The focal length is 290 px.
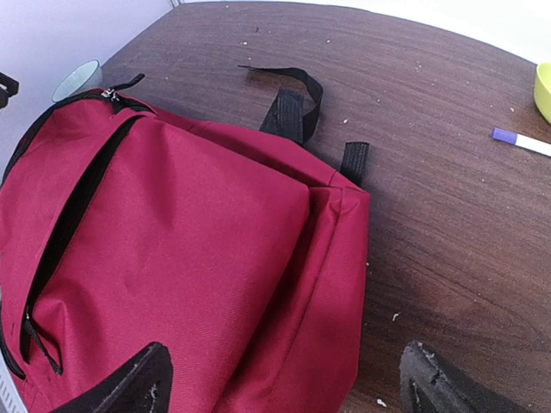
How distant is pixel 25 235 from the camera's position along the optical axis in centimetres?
20.4

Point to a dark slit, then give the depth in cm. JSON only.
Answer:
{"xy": [82, 206], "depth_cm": 18.1}

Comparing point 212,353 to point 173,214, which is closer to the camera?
point 212,353

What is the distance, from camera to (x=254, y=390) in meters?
0.142

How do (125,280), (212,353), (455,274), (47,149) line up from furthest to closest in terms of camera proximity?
1. (47,149)
2. (455,274)
3. (125,280)
4. (212,353)

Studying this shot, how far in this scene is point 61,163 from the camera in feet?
0.766

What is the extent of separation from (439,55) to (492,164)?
20.0 cm

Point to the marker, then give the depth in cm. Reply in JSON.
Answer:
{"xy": [521, 141], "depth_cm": 24.3}

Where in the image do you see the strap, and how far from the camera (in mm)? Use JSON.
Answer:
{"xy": [293, 99], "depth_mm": 268}

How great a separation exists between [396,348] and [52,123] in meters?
0.422

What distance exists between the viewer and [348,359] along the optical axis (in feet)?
0.478

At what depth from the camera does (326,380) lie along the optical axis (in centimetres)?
13.9

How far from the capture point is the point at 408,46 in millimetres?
360

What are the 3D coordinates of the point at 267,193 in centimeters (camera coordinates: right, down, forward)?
(-0.7, -0.7, 17.6)

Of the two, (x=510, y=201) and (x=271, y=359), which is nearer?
(x=271, y=359)

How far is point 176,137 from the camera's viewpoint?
19.8 cm

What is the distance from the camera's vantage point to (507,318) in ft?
0.580

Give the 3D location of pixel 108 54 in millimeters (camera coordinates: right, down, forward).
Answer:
(-433, -380, 586)

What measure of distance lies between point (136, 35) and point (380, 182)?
0.743 metres

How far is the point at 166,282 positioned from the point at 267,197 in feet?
0.266
